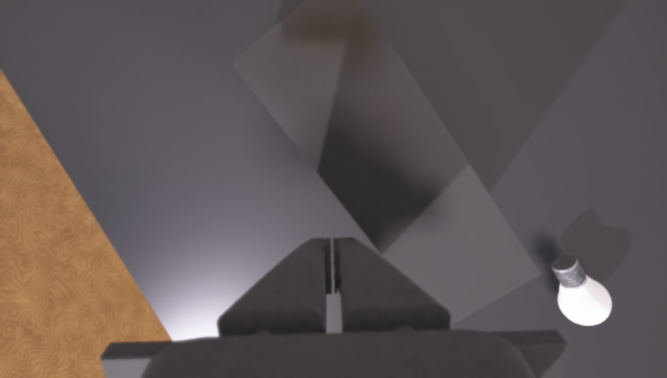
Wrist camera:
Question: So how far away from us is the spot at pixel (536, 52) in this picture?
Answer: 20.4 centimeters

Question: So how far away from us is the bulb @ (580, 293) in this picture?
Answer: 22.7 centimeters

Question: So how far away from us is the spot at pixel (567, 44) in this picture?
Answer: 20.3 centimeters

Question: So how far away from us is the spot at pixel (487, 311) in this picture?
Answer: 25.6 centimeters

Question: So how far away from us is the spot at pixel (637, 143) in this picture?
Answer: 22.0 centimeters

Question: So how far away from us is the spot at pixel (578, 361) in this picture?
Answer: 26.9 centimeters

